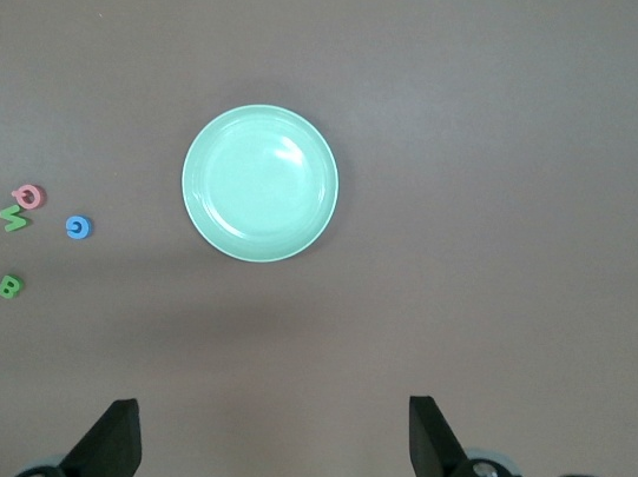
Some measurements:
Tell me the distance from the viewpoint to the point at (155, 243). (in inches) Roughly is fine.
24 inches
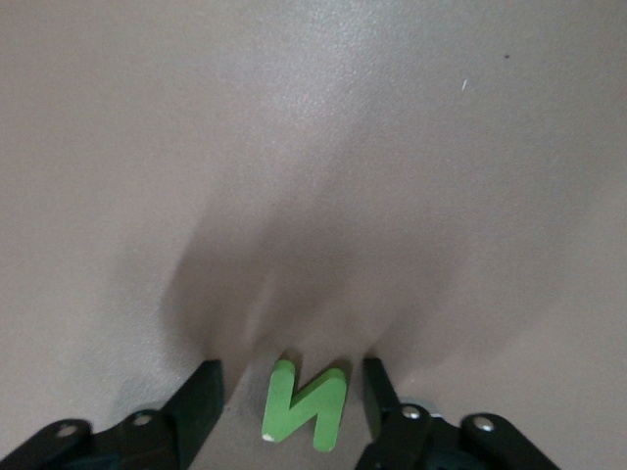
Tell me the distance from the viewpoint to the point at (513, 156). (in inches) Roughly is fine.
6 inches
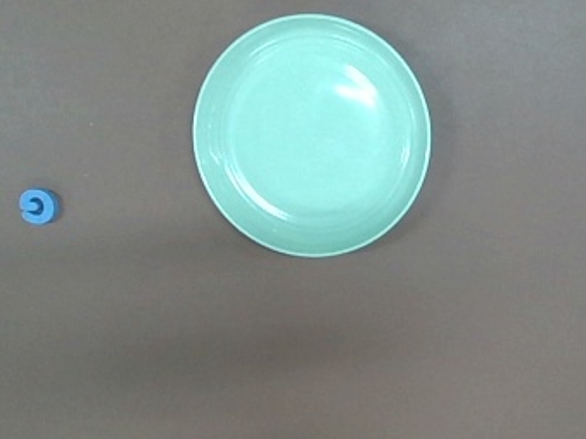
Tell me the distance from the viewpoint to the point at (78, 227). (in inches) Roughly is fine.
25 inches
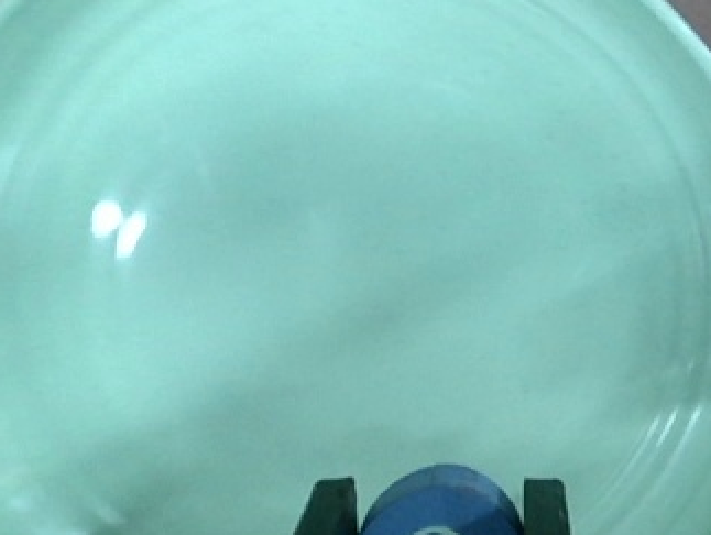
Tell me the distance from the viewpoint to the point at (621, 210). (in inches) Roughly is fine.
8 inches
